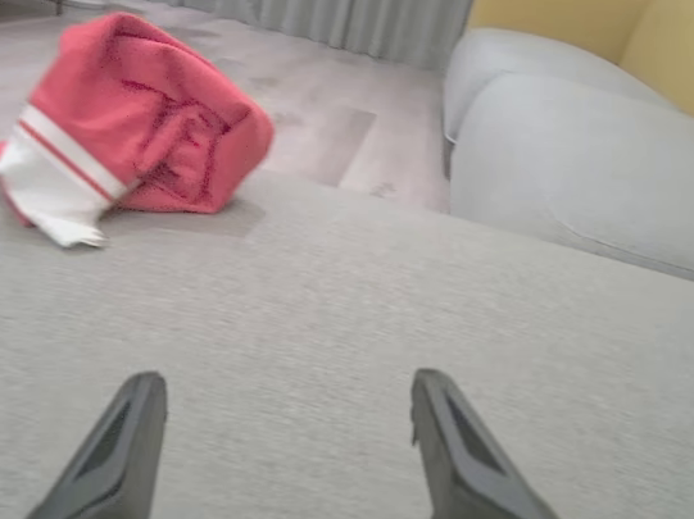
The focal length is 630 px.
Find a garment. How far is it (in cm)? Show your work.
Pixel: (140, 135)
Opposite edges: (38, 85), (214, 211)
Size in the image = √((214 - 38)² + (211 - 85)²) = 216 px
Physical size ≈ 12.0 cm
Distance = focal length × physical size / size in the image = 630 × 12.0 / 216 = 35.0 cm
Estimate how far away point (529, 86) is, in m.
1.355
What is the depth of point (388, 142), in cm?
205.9
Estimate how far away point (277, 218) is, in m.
0.405
